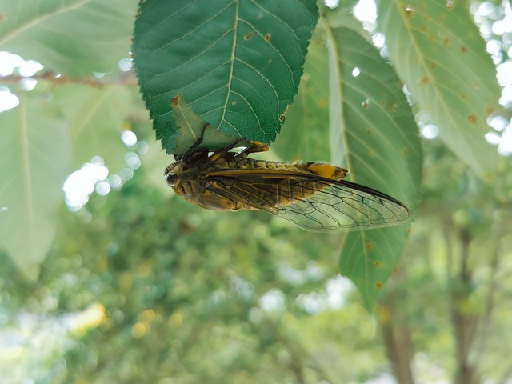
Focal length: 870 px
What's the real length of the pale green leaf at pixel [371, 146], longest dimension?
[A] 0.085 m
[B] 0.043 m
A
